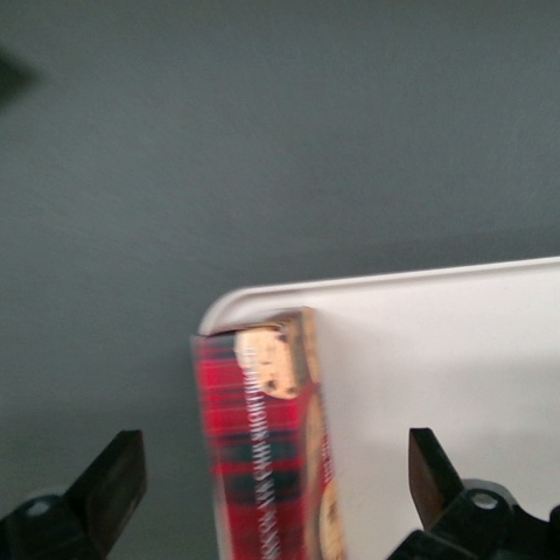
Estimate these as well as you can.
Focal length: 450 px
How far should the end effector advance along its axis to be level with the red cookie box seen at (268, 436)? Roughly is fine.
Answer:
The forward distance from the fingertips along the gripper's pointing direction to the red cookie box seen at (268, 436) is 2 cm.
